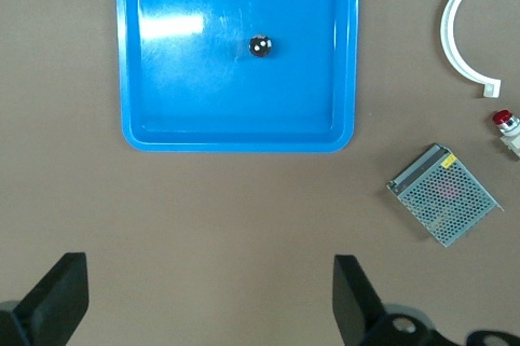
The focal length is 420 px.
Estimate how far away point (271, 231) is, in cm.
65.7
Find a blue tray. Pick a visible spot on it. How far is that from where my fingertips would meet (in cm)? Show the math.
Where the fingertips would meet: at (210, 278), depth ≈ 16.4 cm
Blue tray: at (197, 88), depth ≈ 62.3 cm
Ahead = object depth - fingertip depth = 62.3 - 16.4 = 45.9 cm
Right of the fingertips ≈ -4.7 cm
Down from the fingertips ≈ -10.8 cm
Distance = √(ahead² + right² + down²) = √(45.9² + (-4.7)² + (-10.8)²) = 47.4 cm
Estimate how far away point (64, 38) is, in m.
0.62
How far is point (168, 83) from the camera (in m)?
0.62
